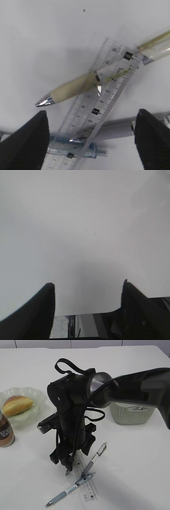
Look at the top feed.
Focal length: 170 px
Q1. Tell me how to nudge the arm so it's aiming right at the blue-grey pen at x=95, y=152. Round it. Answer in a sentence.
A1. Move 0 centimeters to the right and 5 centimeters down.

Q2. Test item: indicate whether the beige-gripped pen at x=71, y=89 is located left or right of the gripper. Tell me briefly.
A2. left

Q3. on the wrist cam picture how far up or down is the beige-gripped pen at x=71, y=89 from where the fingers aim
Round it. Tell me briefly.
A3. Around 1 centimeter up, I think.

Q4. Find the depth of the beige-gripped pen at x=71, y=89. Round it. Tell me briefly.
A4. 13 centimeters from the camera.

